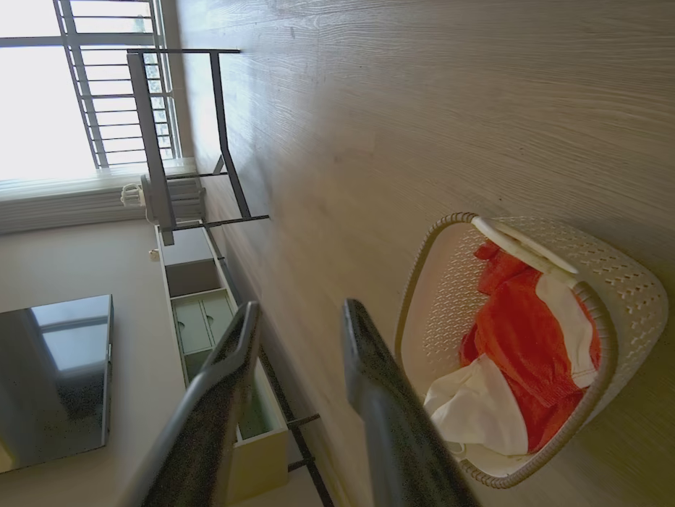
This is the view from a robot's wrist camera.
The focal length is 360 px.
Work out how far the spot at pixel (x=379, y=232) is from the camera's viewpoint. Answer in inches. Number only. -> 32.2
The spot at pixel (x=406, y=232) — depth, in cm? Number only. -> 73.2
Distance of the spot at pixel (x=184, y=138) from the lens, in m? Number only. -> 3.258
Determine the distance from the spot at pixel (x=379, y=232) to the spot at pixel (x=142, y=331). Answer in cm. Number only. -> 188.8
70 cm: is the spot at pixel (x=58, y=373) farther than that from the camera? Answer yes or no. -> Yes
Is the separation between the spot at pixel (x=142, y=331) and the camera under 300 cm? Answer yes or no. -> Yes
